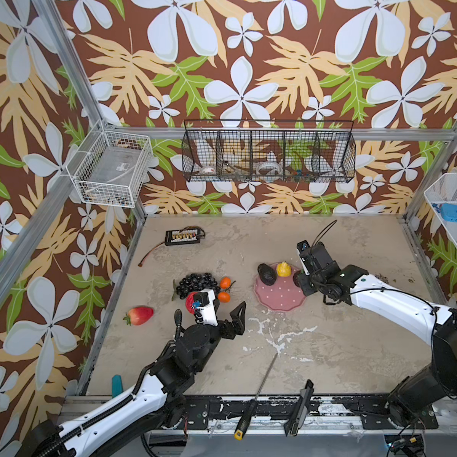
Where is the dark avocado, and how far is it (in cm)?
(268, 276), 96.4 cm
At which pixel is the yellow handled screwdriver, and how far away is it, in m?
(244, 422), 0.723 m
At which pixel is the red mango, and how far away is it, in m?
(138, 315), 0.887 m
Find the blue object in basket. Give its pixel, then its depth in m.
(451, 213), 0.875 m
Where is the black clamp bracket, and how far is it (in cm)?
(291, 428), 71.6 cm
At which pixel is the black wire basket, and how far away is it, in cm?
(229, 151), 98.7 cm
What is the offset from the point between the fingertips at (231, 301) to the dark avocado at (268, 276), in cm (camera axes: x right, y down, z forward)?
11.2, -5.4, 16.3
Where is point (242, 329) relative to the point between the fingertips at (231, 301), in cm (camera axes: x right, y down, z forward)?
3.6, 5.6, -7.8
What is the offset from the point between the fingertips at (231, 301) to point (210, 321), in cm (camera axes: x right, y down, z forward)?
-4.2, 3.0, -9.9
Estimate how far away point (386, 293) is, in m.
0.546
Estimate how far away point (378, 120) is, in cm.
92.6
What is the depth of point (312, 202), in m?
1.215
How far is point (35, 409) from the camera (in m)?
0.672
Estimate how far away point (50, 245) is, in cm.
72.0
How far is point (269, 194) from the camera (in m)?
1.180
